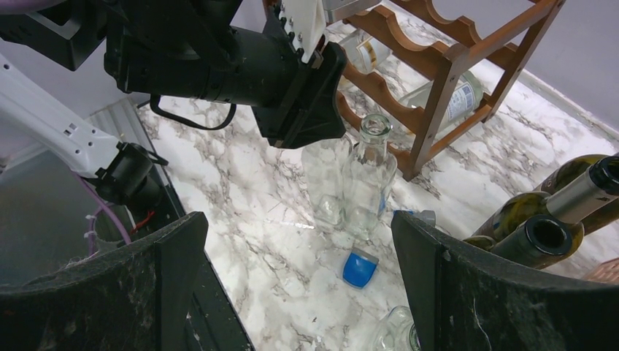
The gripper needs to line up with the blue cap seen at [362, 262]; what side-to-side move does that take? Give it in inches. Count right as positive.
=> 3.2
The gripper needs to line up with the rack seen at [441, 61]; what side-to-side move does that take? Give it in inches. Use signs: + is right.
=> 5.8
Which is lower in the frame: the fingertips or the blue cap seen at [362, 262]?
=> the blue cap seen at [362, 262]
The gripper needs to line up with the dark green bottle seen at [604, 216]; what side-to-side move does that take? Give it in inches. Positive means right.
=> 12.3
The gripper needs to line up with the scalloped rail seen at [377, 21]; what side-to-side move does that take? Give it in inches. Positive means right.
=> 3.5
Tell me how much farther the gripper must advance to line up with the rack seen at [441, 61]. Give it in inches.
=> 9.3
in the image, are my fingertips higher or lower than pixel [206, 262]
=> higher
